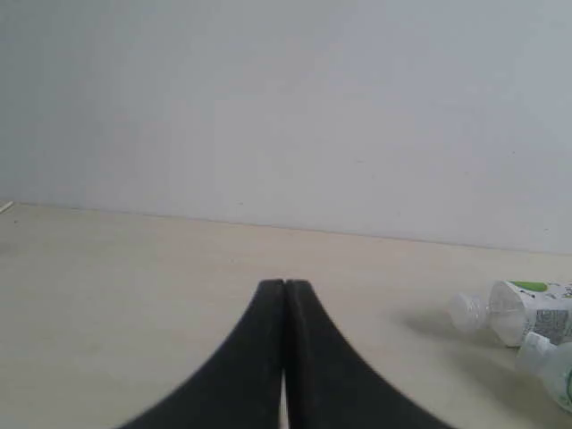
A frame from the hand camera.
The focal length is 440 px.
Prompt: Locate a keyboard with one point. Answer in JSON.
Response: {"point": null}

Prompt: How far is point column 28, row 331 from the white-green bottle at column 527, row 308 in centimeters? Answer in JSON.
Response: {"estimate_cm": 50.8}

